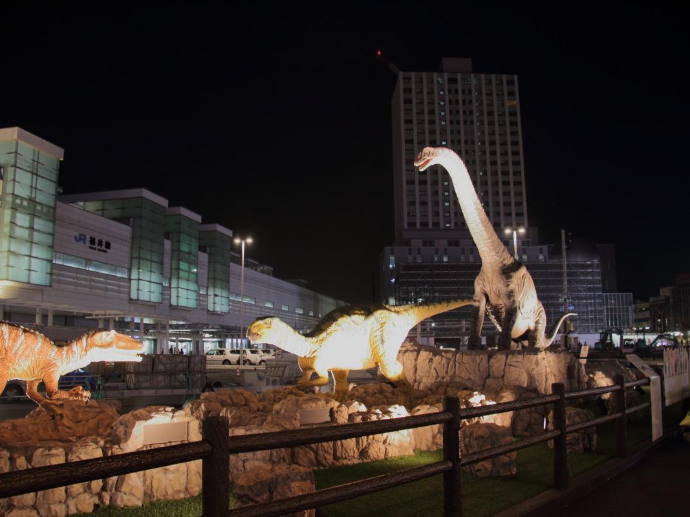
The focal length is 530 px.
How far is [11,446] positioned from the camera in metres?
3.85

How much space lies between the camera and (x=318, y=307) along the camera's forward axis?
6348 centimetres

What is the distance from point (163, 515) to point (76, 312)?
25.2 metres

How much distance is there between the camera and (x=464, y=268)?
54.7 m

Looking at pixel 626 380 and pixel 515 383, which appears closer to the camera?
pixel 515 383

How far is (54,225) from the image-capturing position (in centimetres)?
2298

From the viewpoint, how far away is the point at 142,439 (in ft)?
13.8

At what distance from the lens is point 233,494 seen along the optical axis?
402 centimetres

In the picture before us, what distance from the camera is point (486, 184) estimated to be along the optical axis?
2752 inches

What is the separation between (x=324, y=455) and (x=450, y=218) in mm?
64743

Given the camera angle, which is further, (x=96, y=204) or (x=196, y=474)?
(x=96, y=204)

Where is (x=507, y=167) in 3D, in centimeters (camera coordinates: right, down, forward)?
(2188, -1227, 7078)

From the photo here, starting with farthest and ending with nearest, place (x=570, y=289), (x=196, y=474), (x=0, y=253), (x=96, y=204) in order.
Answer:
(x=570, y=289), (x=96, y=204), (x=0, y=253), (x=196, y=474)

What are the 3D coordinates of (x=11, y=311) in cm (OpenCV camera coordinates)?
(-1516, 240, 2444)

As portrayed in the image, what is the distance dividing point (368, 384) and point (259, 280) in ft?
125

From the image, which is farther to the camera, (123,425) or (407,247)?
(407,247)

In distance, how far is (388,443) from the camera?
5418 mm

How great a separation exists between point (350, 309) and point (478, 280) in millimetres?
3657

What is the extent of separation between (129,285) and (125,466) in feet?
96.2

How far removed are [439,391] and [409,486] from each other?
11.7 feet

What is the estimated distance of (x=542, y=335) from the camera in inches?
385

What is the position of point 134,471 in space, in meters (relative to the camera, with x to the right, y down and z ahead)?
(-0.66, 0.67, 1.68)

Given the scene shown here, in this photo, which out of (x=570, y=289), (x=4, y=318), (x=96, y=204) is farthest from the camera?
(x=570, y=289)
